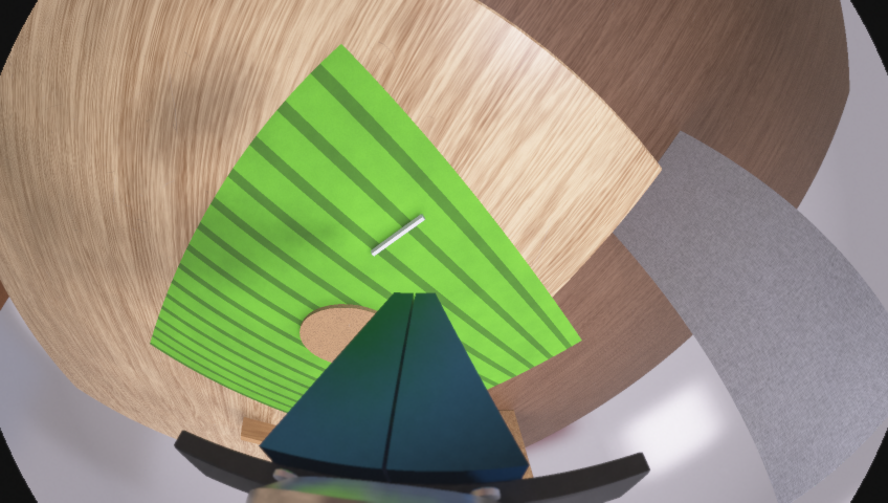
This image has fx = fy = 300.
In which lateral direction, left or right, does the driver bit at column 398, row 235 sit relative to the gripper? left
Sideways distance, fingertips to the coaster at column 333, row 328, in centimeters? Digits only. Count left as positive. 8.5
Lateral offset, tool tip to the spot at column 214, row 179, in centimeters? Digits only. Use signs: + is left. 13.5
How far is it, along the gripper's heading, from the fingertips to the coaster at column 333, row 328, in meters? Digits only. 0.096
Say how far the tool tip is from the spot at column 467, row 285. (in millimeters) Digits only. 127
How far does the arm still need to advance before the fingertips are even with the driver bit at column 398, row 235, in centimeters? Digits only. 8.3
